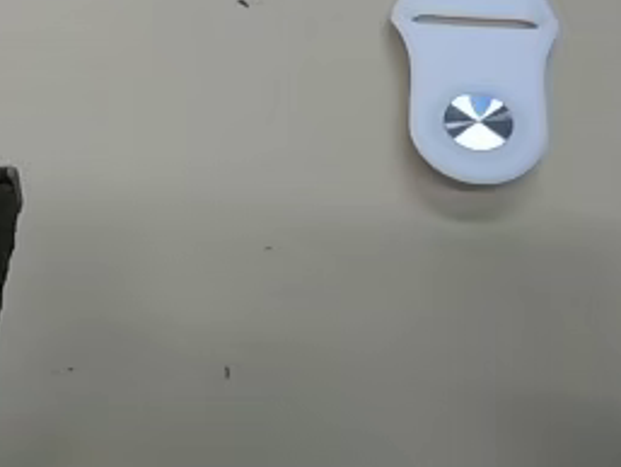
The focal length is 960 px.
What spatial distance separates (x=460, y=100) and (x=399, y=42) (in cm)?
1.6

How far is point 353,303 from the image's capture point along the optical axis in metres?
0.132

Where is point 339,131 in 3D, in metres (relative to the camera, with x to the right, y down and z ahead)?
(0.004, -0.016, 0.147)

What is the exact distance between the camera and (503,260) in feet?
0.441

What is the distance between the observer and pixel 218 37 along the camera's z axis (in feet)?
0.514

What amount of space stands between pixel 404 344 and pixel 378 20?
5.8 cm

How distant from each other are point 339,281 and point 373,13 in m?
0.050

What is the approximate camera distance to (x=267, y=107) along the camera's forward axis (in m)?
0.149

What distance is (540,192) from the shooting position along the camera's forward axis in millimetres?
140

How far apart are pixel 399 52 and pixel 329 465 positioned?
68 millimetres

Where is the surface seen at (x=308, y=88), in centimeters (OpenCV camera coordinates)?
(-0.1, -2.3, 15.1)

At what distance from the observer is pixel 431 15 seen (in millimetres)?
157

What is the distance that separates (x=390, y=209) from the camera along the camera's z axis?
0.140 meters

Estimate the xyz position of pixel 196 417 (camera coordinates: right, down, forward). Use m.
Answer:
(-0.015, 0.023, 0.122)

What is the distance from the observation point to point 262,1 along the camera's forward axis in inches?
6.31

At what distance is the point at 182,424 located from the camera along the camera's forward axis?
121 mm
